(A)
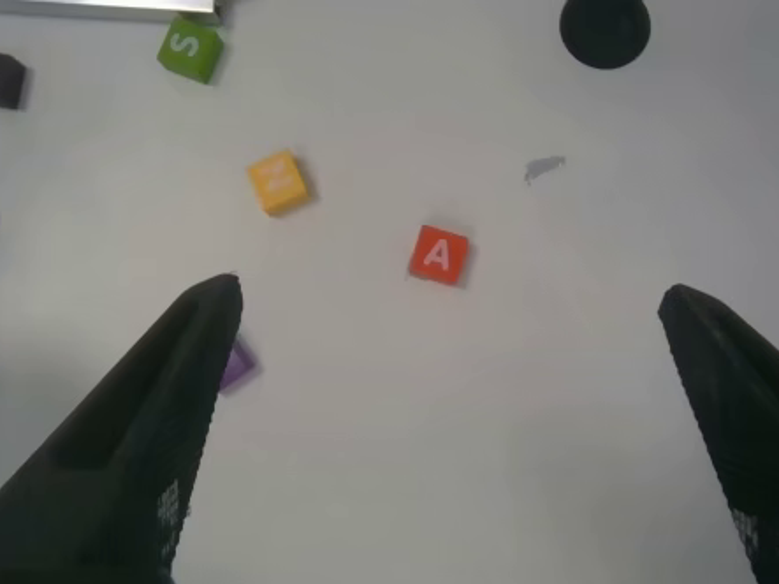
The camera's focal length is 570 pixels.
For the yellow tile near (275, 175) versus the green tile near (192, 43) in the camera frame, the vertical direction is down.
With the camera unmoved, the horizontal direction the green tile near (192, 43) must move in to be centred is right.
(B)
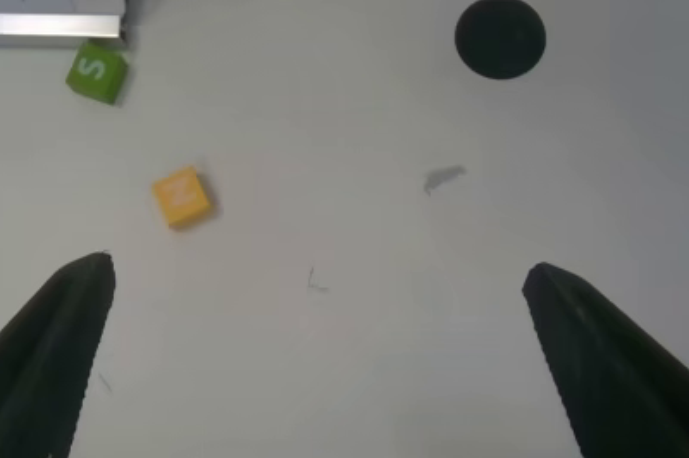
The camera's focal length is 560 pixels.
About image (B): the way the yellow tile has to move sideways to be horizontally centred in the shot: right.
